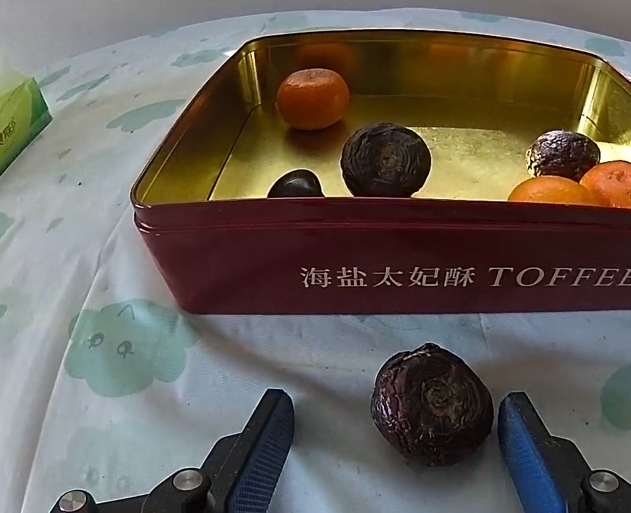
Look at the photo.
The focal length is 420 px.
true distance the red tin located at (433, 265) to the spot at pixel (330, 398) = 5.3 cm.
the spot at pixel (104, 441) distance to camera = 12.2 cm.
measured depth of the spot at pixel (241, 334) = 14.8 cm.
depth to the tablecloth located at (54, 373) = 14.3 cm.
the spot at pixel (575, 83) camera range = 22.5 cm.
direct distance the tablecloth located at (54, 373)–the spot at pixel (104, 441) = 4.4 cm.
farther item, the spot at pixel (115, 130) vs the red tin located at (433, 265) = The spot at pixel (115, 130).
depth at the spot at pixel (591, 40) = 37.7 cm.
